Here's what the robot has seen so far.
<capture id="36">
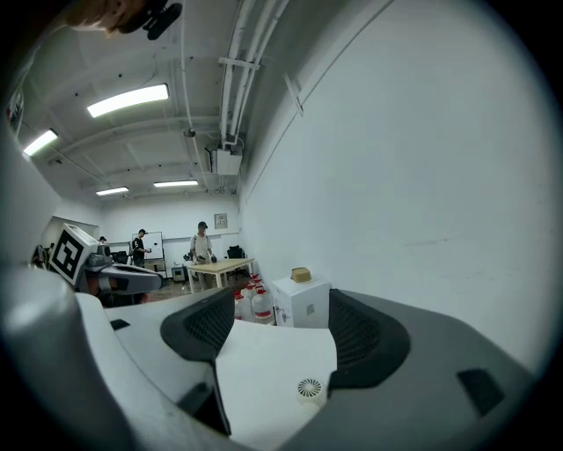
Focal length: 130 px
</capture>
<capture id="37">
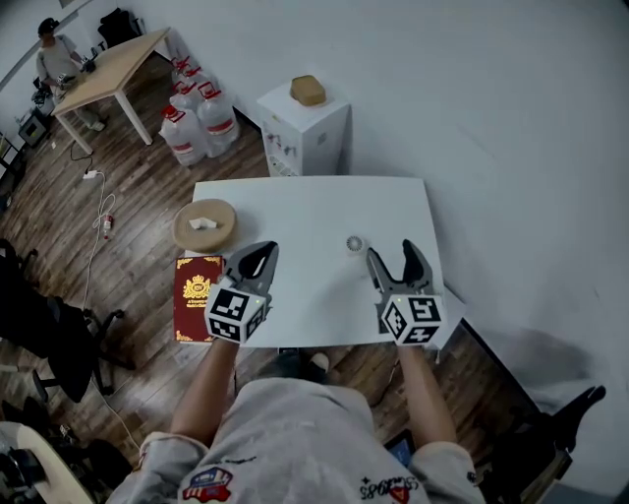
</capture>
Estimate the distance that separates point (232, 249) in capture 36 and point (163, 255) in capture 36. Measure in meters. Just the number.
2.67
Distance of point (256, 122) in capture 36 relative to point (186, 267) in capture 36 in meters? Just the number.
4.78
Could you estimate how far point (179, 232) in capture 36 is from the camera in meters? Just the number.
4.14
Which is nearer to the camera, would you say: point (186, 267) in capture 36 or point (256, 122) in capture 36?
point (256, 122) in capture 36
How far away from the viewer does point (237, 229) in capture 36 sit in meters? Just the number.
4.78
